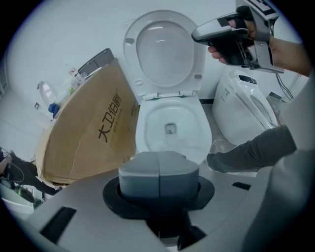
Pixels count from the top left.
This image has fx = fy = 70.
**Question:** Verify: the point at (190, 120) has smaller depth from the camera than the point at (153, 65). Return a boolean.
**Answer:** False

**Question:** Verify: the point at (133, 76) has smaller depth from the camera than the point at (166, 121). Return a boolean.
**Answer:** True

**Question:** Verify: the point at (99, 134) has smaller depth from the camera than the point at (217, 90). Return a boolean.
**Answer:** True

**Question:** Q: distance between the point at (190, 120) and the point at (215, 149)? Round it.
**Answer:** 19 inches

